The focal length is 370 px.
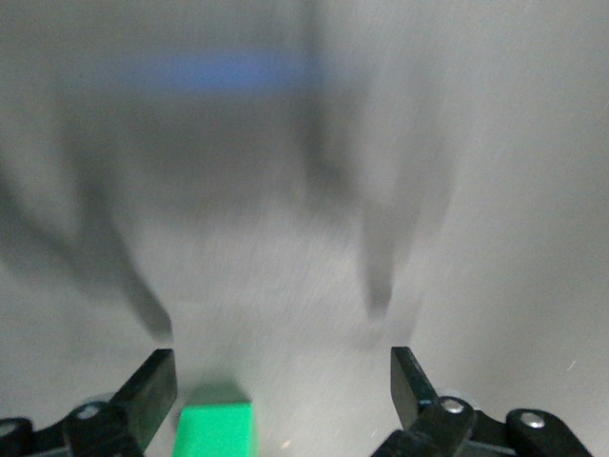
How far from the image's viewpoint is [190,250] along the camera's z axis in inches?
5.10

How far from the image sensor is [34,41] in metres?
0.091

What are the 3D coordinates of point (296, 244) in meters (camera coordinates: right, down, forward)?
(-0.004, 0.004, 0.132)

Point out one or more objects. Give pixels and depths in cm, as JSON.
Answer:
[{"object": "green cube", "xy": [217, 420], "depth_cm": 16.9}]

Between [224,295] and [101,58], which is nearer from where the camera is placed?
[101,58]

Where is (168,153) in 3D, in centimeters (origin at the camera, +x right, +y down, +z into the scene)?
(-4.1, -2.3, 11.0)

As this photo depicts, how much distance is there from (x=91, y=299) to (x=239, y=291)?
0.055 meters

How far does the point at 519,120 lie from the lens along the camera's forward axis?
0.373 ft

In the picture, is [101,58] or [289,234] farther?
[289,234]

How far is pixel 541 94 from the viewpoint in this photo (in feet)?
0.361

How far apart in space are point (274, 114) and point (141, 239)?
62 mm

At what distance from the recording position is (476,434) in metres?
0.099

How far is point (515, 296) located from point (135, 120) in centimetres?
16.0

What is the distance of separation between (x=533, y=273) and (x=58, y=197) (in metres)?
0.177

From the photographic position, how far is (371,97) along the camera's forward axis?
10.6 cm

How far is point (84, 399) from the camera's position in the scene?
0.169 meters

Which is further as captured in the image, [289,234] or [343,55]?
[289,234]

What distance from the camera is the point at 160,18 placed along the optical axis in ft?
0.296
